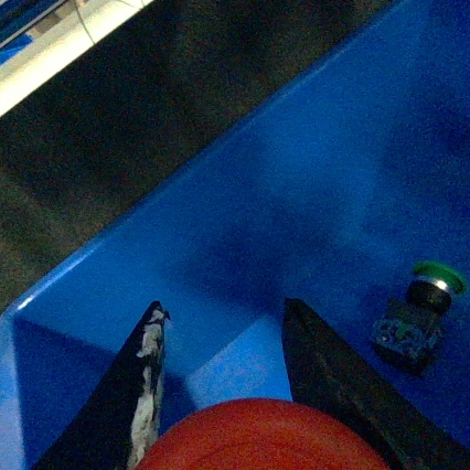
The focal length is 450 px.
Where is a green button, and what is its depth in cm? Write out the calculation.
Location: (420, 310)
Endpoints: (392, 364), (442, 265)
Size in the image = sqrt((442 - 392)^2 + (364 - 265)^2) = 111 px
Physical size ≈ 8.1 cm
Distance from the camera = focal length * physical size / size in the image = 450 * 8.1 / 111 = 32.8 cm
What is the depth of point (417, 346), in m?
0.298
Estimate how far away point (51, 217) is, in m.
0.335
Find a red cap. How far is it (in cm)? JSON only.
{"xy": [266, 440], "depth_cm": 6.3}
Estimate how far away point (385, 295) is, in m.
0.364
